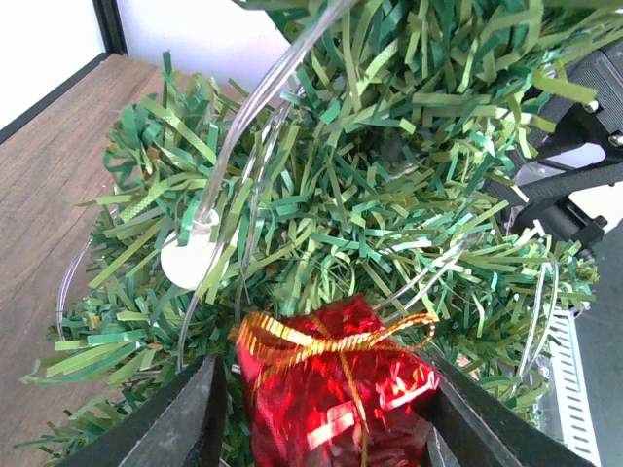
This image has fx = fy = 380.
Question: Estimate depth: the shiny red gift ornament. Use centimeters. Tell me briefly.
Answer: Approximately 7.4 cm.

Question: How far should you strafe to line up with the shiny red gift ornament? Use centimeters. Tell me briefly.
Answer: Maybe 0.4 cm to the right.

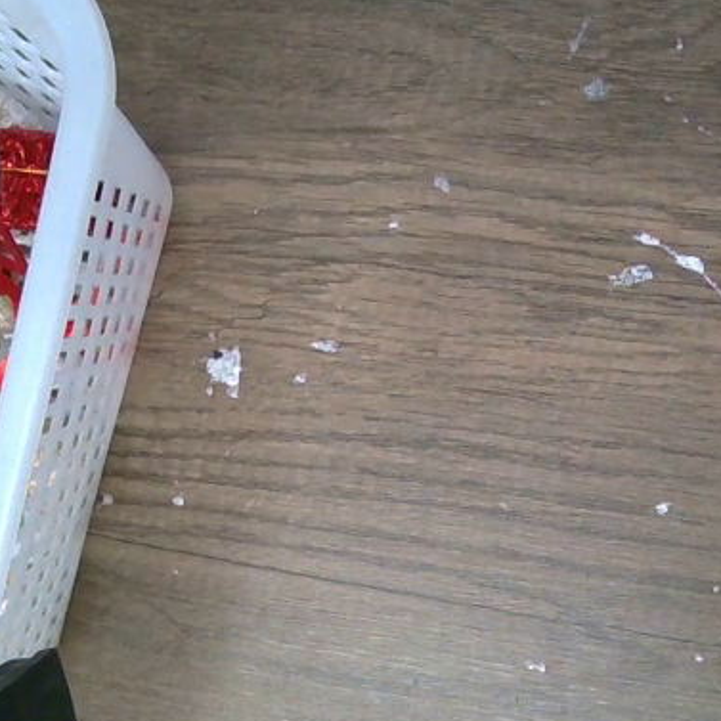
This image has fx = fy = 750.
Question: Estimate depth: the white basket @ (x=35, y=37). Use centimeters. Tell me briefly.
Answer: Approximately 20.7 cm.

Question: How far should you strafe to line up with the white basket? Use centimeters. Tell me briefly.
Answer: Maybe 12.0 cm to the left.

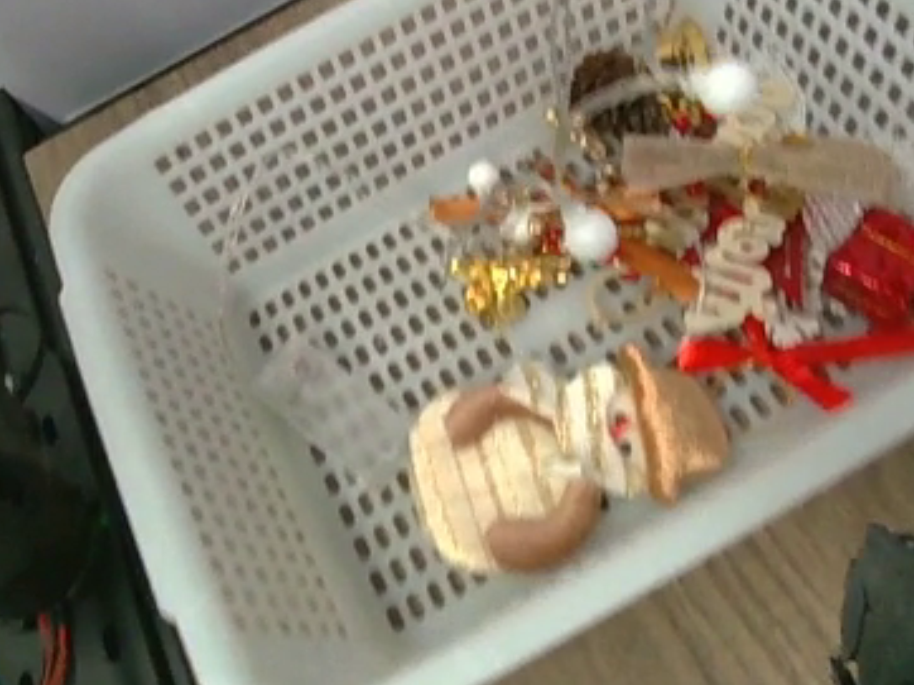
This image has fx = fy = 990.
Question: Estimate depth: the white basket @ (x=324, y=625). Use centimeters. Tell me briefly.
Answer: Approximately 36.8 cm.

Question: How far should you strafe to line up with the red gift box @ (x=887, y=266)? Use centimeters. Tell me briefly.
Answer: Maybe 19.3 cm to the right.

